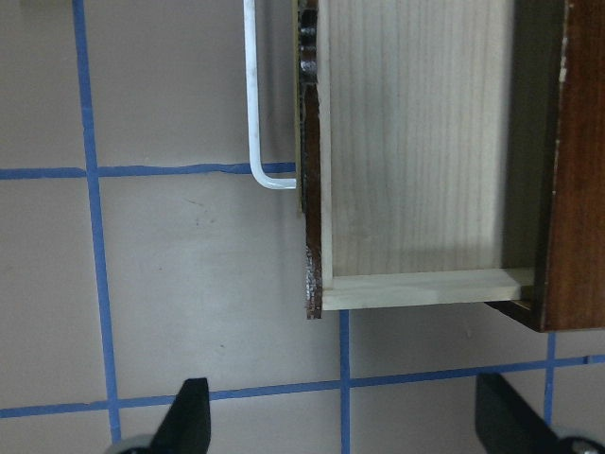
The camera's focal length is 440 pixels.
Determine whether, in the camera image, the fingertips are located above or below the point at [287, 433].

Above.

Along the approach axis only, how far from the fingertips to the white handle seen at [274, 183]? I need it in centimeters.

Approx. 27.0 centimetres.

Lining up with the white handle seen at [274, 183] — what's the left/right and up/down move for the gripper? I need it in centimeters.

Left by 4.2 centimetres / up by 7.2 centimetres.

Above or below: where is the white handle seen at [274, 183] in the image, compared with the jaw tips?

Above.

